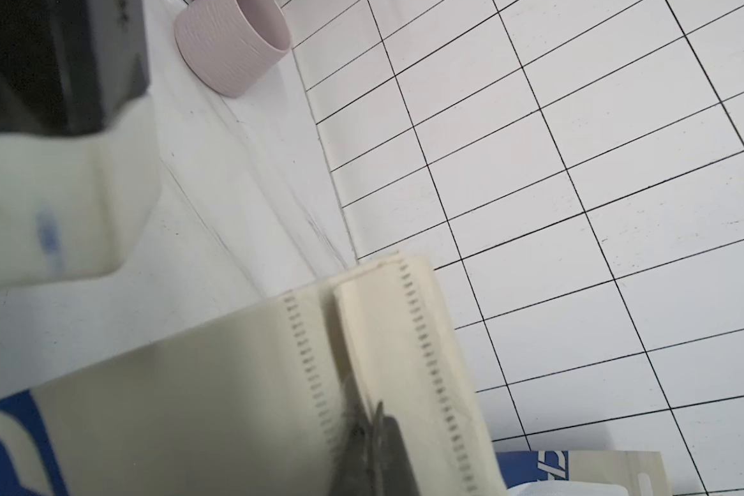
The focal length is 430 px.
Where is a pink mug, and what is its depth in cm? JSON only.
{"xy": [233, 36], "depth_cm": 43.3}
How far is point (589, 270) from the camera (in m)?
0.498
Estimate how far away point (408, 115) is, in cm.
61.5
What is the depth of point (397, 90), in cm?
62.5
